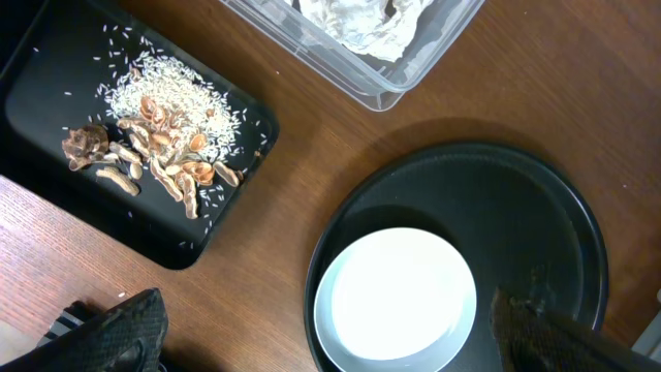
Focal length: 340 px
Pointing the fingers straight at the black tray @ column 52, row 71 calls for a shift of 0.277 metres to the left and 0.030 metres up.
Projected onto the approach axis, the distance from the fingertips to the black tray @ column 52, row 71 comes to 0.273 metres.
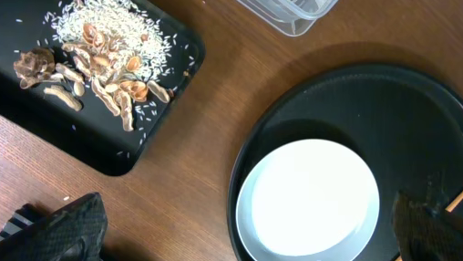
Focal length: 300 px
Pointing the fingers straight at the black tray @ column 2, row 0 calls for a shift of 0.279 metres to the left and 0.031 metres up.
Projected onto the approach axis, the distance from the fingertips to the black tray @ column 2, row 0 comes to 0.273 metres.
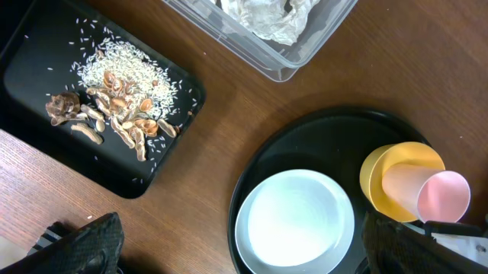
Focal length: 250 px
Pointing the fingers straight at the black tray @ column 38, row 52 calls for a shift of 0.276 metres to the left and 0.030 metres up.
Projected onto the approach axis, the distance from the fingertips to the pink cup comes to 0.183 metres.
